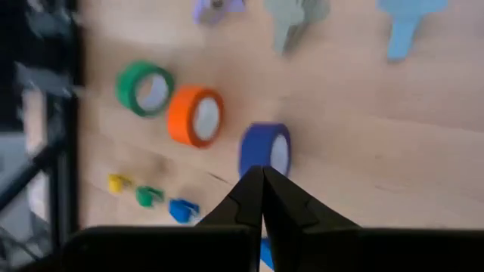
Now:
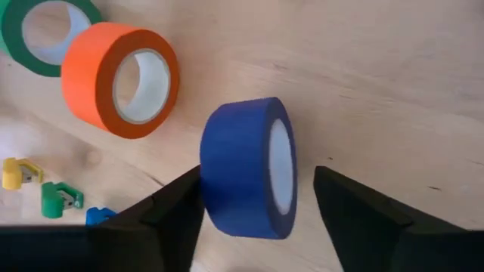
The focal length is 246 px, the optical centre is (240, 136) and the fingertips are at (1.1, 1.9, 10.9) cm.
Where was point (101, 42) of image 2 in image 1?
[188, 99]
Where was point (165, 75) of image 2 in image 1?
[216, 110]
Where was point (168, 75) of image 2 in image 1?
[218, 109]
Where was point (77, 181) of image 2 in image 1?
[158, 183]
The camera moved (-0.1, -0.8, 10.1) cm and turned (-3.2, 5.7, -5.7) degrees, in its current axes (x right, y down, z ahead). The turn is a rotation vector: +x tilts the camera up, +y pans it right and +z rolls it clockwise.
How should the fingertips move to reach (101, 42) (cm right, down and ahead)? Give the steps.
In image 1: (188, 99)
Lens distortion: small
Without the rotation = (188, 99) rotated by (3.2, -5.7, 5.7) degrees = (166, 77)
Parallax in x = 166 - 101 = 65 px
Pixels from centre = 166 - 240 = -74 px
Depth = (focal length * move right - pixels from centre * move ahead) / parallax = (246 * (-0.1) - (-74) * 10.1) / 65 = (-24.6 - (-747.4)) / 65 = 722.8 / 65 = 11.1 cm
Right of the camera = (x - centre x) * depth / focal length = (101 - 240) * 11.1 / 246 = -6.3 cm
Down from the camera = (y - centre y) * depth / focal length = (42 - 136) * 11.1 / 246 = -4.2 cm
Offset = (right, down, depth) - fingertips = (-6.3, -4.2, 11.1) - (1.1, 1.9, 10.9) = (-7.4, -6.1, 0.2) cm
Is that point where the fingertips would close? no
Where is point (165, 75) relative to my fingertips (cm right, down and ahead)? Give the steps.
In image 1: (216, 110)
Lens distortion: small
Without the rotation = (216, 110) rotated by (3.2, -5.7, 5.7) degrees = (194, 92)
Parallax in x = 194 - 165 = 29 px
Pixels from centre = 194 - 240 = -46 px
Depth = (focal length * move right - pixels from centre * move ahead) / parallax = (246 * (-0.1) - (-46) * 10.1) / 29 = (-24.6 - (-464.6)) / 29 = 440 / 29 = 15.2 cm
Right of the camera = (x - centre x) * depth / focal length = (165 - 240) * 15.2 / 246 = -4.6 cm
Down from the camera = (y - centre y) * depth / focal length = (75 - 136) * 15.2 / 246 = -3.8 cm
Offset = (right, down, depth) - fingertips = (-4.6, -3.8, 15.2) - (1.1, 1.9, 10.9) = (-5.7, -5.7, 4.3) cm
Is that point where the fingertips would close? no
